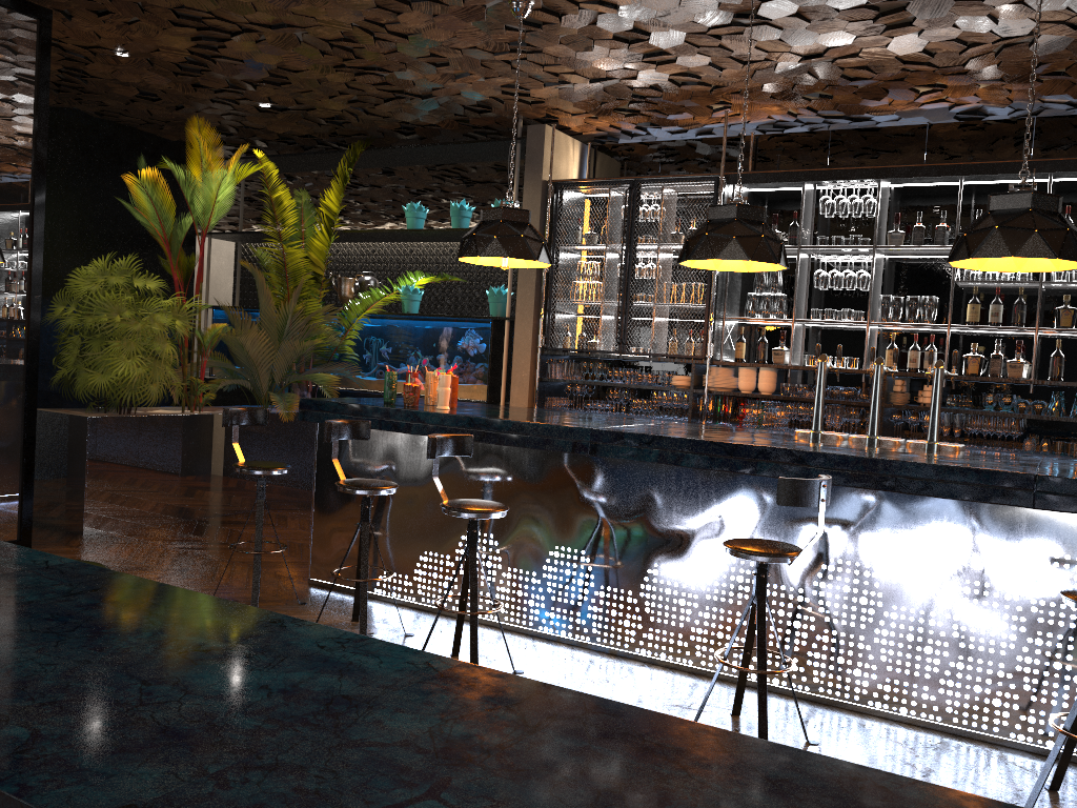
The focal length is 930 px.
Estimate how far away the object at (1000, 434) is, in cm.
678.8
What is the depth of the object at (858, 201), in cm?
729.2
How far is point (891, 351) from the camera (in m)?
7.070
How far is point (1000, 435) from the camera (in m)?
6.546
